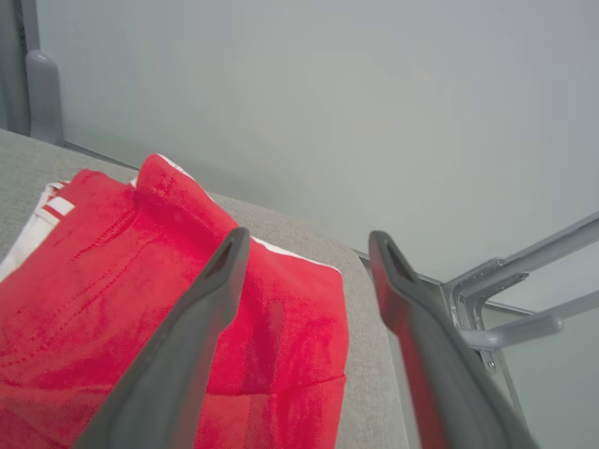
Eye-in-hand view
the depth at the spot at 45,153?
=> 22.4 centimetres.
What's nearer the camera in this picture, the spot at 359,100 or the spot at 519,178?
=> The spot at 359,100.
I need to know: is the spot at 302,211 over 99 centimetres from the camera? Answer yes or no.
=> No.
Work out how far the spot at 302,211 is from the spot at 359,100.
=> 26.2 centimetres.
